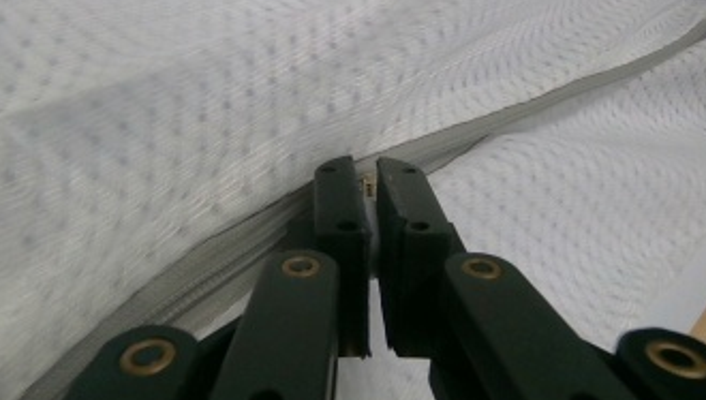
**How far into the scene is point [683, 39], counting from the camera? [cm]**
23.3 cm

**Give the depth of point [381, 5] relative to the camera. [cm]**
16.1 cm

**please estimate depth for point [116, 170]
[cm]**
9.2 cm

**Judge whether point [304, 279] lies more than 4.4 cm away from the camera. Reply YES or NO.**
YES

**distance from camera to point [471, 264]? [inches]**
3.0 in

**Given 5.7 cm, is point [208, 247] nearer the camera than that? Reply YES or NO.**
NO

